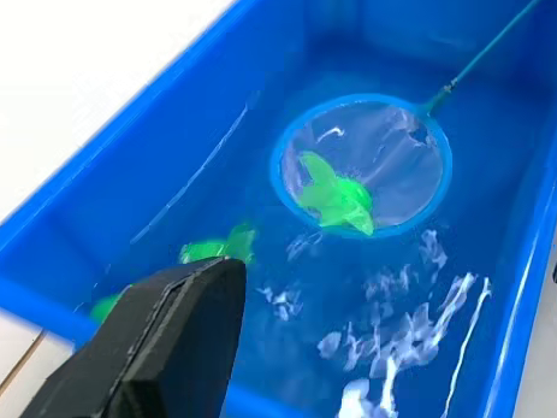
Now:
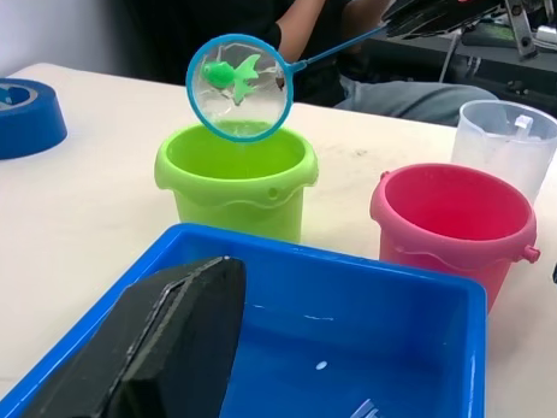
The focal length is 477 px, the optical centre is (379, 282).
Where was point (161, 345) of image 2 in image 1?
on the gripper
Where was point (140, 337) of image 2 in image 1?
on the gripper
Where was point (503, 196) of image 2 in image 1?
out of view
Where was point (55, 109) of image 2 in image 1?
out of view
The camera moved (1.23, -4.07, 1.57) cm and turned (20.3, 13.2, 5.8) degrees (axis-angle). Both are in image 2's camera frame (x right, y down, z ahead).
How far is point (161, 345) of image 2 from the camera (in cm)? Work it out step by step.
Same point in image 1: it moves with the camera, so can't triangulate
Depth ~ 6.2 cm
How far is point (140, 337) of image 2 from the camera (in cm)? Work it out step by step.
Same point in image 1: it moves with the camera, so can't triangulate
Depth ~ 6.3 cm
